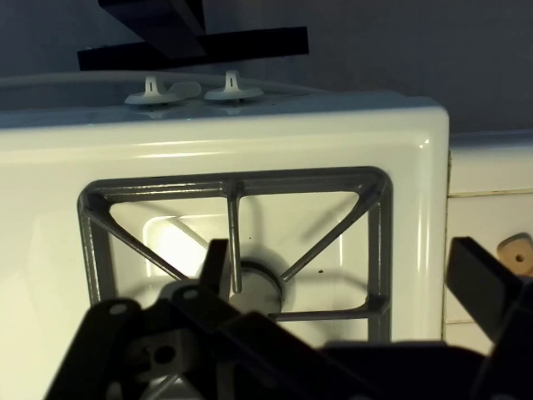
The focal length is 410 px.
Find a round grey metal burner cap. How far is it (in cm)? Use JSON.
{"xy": [259, 299], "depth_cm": 36.5}
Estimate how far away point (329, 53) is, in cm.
117.6
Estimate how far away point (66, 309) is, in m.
0.37
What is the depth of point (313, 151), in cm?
34.0
